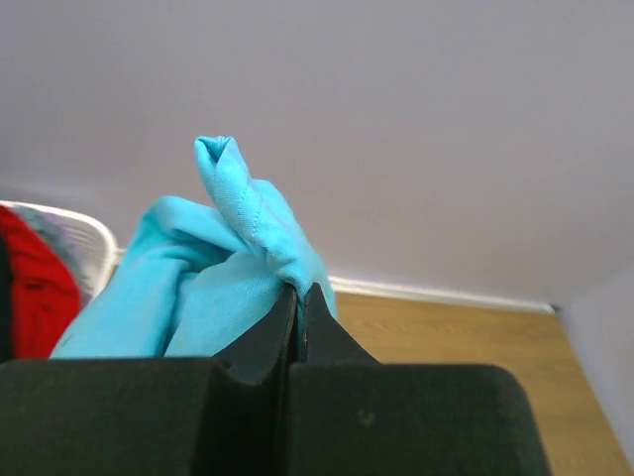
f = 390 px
- For this image, determine the depth of the red t-shirt at <35, 288>.
- ~0.485 m
- Which is closest to the camera between the surface at <425, 166> and the surface at <127, 300>?
- the surface at <127, 300>
- The surface at <329, 331> and the surface at <448, 341>: how much farther off is the second one?
- ~0.649 m
- Find out if the surface at <583, 307> is farther than 2 m from the camera
Return a boolean.
- false
- What's the range from the camera to the surface at <353, 326>?
- ~0.698 m
- Estimate the real-world distance between the red t-shirt at <35, 288> and the surface at <127, 300>.
- ~0.454 m
- What distance is the surface at <393, 242> from the camera at?
- ~0.679 m
- what is distance between the surface at <329, 331> and the surface at <353, 326>
- ~0.619 m
